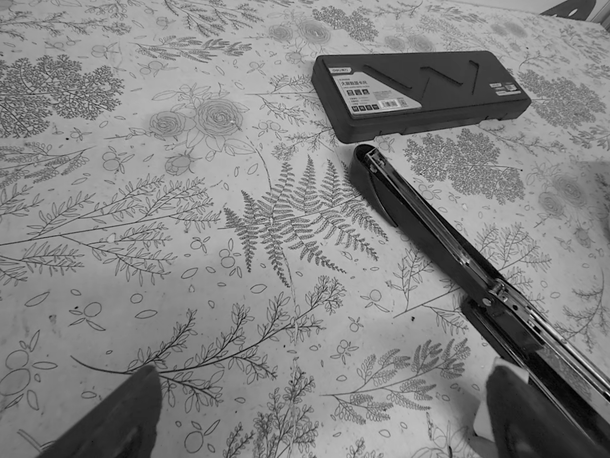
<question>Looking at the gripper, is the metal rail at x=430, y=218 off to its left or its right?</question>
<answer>right</answer>
